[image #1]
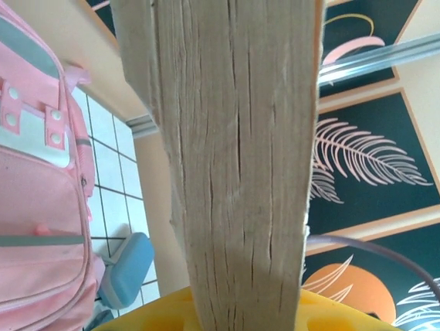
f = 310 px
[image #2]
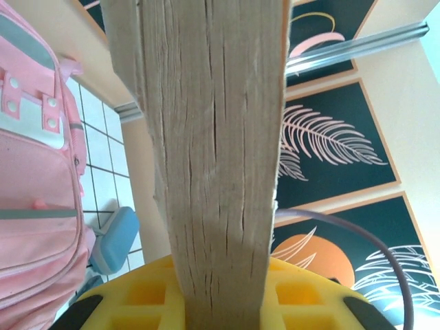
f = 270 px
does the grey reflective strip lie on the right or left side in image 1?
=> left
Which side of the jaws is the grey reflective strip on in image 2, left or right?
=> left
